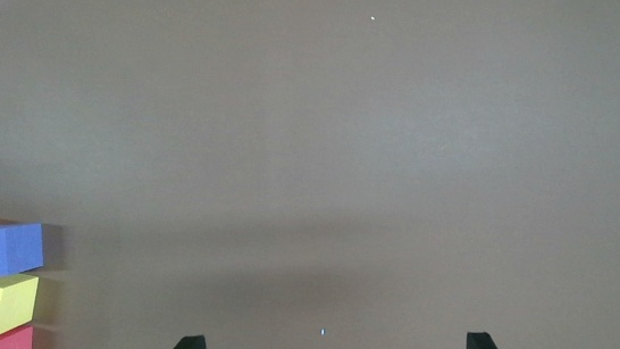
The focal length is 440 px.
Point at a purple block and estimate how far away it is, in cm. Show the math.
Position in the image: (21, 239)
Edge pixels: (21, 224), (21, 272)
Size in pixels = 272 − 224 = 48 px
Physical size ≈ 6.2 cm
Distance from the camera = focal length × physical size ÷ size in pixels = 440 × 6.2 ÷ 48 = 56.8 cm
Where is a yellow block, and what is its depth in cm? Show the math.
Position in the image: (18, 288)
Edge pixels: (19, 274), (19, 325)
Size in pixels = 325 − 274 = 51 px
Physical size ≈ 6.8 cm
Distance from the camera = focal length × physical size ÷ size in pixels = 440 × 6.8 ÷ 51 = 58.7 cm
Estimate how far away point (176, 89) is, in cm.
59.6
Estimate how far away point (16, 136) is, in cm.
60.1
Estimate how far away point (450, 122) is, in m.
0.589
